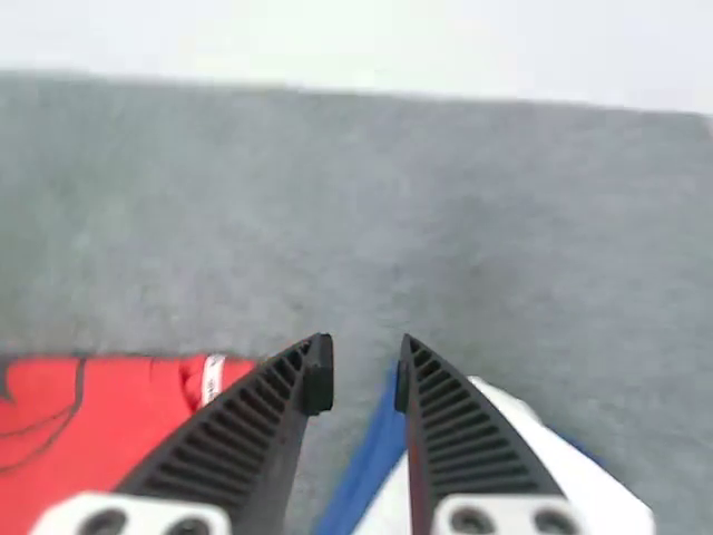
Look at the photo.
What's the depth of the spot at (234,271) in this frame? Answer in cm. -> 34.1
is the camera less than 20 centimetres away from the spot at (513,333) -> no
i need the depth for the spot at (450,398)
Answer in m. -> 0.105
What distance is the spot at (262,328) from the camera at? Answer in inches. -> 13.0
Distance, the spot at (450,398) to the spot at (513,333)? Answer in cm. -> 26.1
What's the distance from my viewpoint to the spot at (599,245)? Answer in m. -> 0.382
